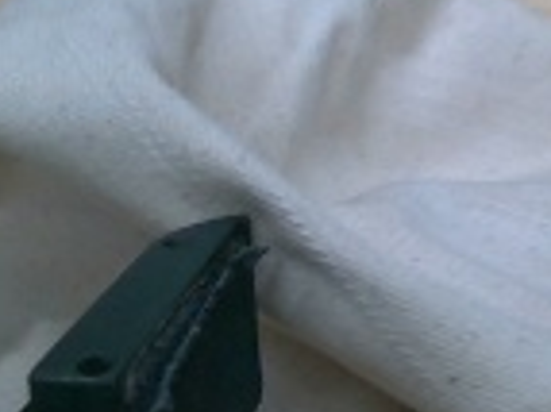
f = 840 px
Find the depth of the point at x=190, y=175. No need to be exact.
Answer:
roughly 0.12 m
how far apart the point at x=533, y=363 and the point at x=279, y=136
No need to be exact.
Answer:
roughly 0.09 m
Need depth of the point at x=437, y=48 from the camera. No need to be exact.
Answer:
roughly 0.22 m
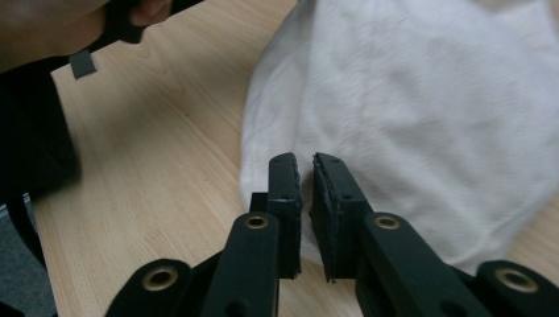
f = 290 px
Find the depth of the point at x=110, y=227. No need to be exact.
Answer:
roughly 0.16 m
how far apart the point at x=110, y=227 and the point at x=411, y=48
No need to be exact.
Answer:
roughly 0.18 m
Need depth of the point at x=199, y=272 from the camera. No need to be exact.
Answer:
roughly 0.06 m
